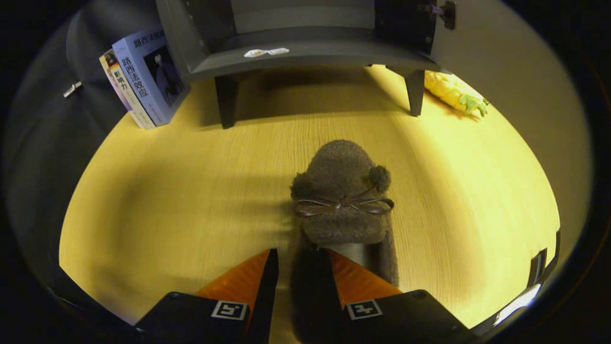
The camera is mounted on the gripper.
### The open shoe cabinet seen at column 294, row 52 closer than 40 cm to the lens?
Yes.

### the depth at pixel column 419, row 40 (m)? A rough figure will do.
Roughly 0.22 m.

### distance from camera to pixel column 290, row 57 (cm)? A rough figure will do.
Roughly 20 cm.

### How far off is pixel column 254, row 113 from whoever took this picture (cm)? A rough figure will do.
Roughly 33 cm.

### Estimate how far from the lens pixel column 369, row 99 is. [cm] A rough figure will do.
Roughly 34 cm.

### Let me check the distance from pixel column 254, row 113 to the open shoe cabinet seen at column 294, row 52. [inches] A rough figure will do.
Roughly 6 in.

